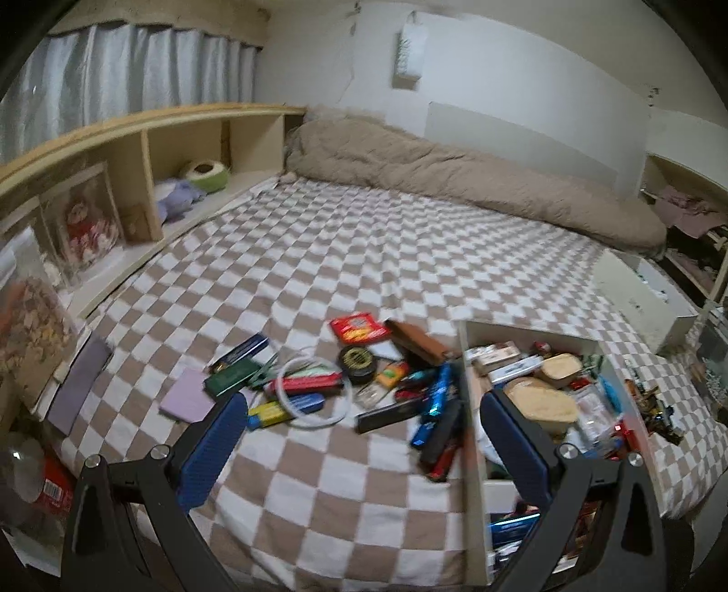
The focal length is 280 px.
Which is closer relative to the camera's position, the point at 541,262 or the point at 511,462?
the point at 511,462

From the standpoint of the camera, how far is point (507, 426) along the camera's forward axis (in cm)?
8.2

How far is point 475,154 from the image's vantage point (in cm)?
100.3

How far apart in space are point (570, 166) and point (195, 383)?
1.698 m

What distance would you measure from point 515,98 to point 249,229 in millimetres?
1332

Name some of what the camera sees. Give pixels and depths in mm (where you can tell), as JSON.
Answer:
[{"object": "green box", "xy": [231, 375], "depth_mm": 271}, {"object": "white ring", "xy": [314, 391]}, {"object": "white container", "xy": [473, 407]}, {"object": "red packet", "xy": [360, 326], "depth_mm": 375}, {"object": "tan duvet", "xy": [455, 182], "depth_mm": 960}, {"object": "round black tin", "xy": [357, 362], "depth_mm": 317}]

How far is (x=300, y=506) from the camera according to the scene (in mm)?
187

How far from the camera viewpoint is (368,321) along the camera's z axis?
389mm

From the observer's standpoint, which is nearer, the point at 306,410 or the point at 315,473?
the point at 315,473

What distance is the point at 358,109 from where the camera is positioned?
1.035 m

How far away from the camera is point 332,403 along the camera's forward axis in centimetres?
28.5

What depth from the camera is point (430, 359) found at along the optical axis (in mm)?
310

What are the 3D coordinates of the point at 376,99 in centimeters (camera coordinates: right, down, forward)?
(7.0, -99.6, 102.9)

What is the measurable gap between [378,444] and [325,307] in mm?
227

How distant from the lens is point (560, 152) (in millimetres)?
981

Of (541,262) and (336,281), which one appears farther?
(541,262)

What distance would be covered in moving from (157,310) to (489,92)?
148.7 centimetres

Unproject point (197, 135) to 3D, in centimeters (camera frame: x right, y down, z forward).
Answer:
(-57.6, -62.1, 71.3)
